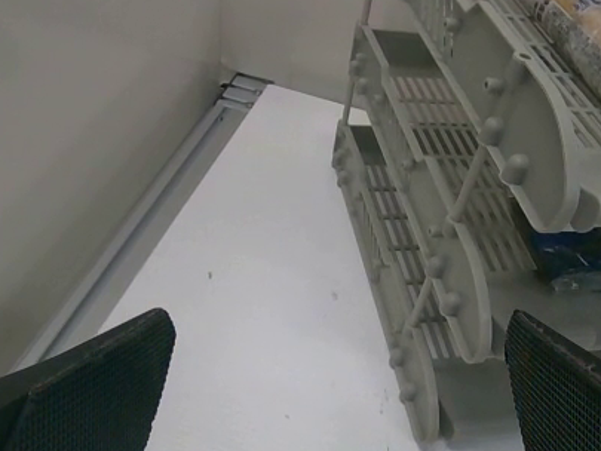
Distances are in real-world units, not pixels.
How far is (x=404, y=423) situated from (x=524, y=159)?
22.0 centimetres

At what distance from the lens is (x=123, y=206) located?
22.02 inches

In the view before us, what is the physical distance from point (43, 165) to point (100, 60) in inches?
3.69

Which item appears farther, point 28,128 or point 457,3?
point 28,128

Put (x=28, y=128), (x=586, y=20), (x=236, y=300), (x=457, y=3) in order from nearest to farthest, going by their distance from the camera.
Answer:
1. (x=457, y=3)
2. (x=586, y=20)
3. (x=28, y=128)
4. (x=236, y=300)

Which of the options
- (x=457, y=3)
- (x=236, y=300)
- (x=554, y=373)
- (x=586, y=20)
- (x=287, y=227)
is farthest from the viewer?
(x=287, y=227)

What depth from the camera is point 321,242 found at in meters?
0.51

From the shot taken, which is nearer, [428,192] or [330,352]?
[428,192]

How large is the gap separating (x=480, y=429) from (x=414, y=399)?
0.05 metres

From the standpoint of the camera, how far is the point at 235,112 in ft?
2.19

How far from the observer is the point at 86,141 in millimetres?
478

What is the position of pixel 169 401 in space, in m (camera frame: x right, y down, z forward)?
(-0.086, 0.117, 0.392)

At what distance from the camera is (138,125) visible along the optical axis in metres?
0.55

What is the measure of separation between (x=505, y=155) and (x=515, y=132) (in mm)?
14

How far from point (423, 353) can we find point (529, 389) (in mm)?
271

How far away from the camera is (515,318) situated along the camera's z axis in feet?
0.44

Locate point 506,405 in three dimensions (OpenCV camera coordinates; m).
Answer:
(0.148, 0.129, 0.400)

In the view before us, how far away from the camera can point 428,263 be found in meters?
0.35

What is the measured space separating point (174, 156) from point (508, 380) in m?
0.39

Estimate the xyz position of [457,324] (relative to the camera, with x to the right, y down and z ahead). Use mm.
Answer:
(90, 57, 326)

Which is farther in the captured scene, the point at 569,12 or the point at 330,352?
the point at 330,352

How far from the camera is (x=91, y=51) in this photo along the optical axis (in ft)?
1.48

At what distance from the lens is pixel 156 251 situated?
485 mm
